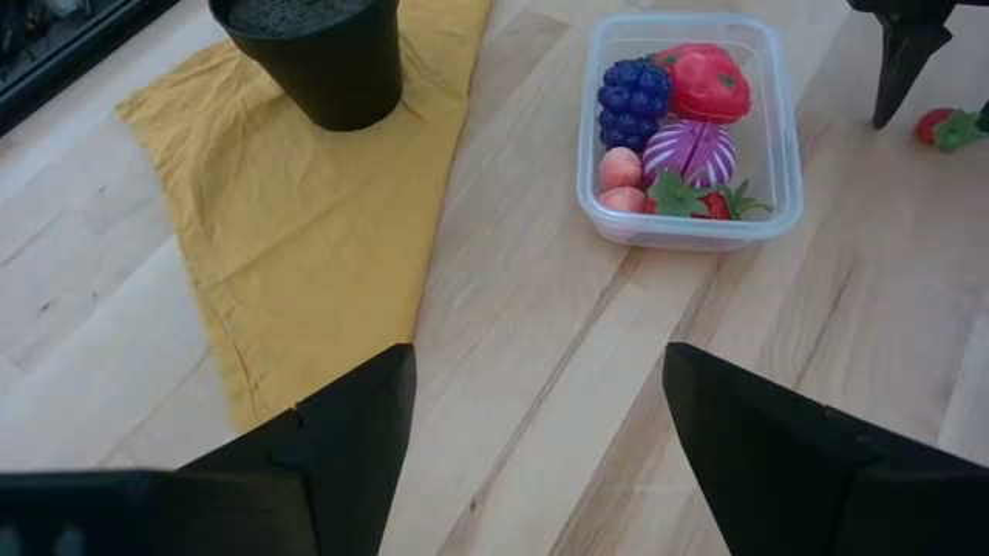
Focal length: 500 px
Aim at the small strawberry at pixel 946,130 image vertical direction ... up
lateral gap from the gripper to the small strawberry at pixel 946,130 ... 28.0 cm right
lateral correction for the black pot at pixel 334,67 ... left
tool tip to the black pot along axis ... 24.8 cm
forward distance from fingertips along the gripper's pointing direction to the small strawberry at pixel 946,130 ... 24.1 cm
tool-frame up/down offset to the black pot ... 7.6 cm up
